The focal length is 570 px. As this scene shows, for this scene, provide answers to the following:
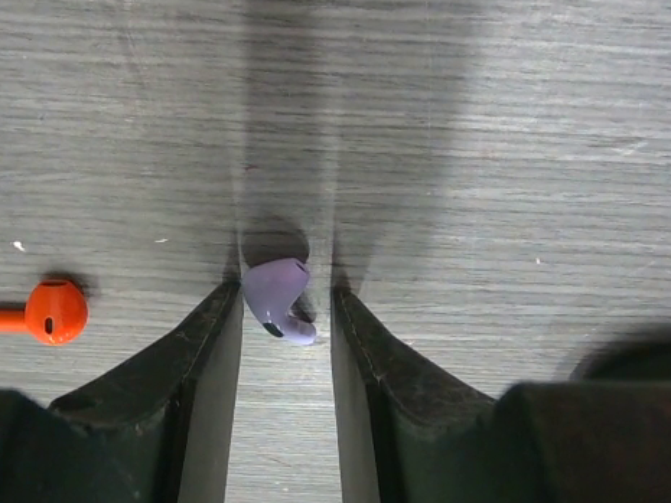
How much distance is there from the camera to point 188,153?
118 millimetres

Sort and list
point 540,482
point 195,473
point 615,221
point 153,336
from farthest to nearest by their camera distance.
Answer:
1. point 153,336
2. point 615,221
3. point 195,473
4. point 540,482

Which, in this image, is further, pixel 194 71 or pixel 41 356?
pixel 41 356

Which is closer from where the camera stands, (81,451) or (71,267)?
(81,451)

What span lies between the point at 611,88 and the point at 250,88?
0.070 meters

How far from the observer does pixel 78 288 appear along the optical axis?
0.146m

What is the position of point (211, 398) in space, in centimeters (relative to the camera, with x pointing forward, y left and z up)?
(9.4, 2.1, -2.5)

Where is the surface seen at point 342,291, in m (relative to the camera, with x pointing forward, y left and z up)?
(0.140, -0.002, -0.010)

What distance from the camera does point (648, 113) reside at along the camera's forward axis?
0.378ft

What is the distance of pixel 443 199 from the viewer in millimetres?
129

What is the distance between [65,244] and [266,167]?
56 mm

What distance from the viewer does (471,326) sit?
0.159m

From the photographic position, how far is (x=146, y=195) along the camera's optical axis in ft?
0.412

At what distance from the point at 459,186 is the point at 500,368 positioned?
0.231 ft

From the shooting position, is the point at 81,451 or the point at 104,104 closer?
the point at 81,451

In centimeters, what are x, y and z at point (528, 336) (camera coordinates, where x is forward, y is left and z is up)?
(16.3, -5.4, -2.4)

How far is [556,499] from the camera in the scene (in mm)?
34

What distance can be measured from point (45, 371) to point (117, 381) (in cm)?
10.9

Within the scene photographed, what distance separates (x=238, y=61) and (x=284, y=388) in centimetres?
10.8

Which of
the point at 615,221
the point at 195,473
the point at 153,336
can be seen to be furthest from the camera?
the point at 153,336

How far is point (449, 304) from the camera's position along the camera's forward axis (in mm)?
153

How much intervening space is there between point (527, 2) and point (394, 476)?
82mm

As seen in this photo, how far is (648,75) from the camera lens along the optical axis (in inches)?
4.32
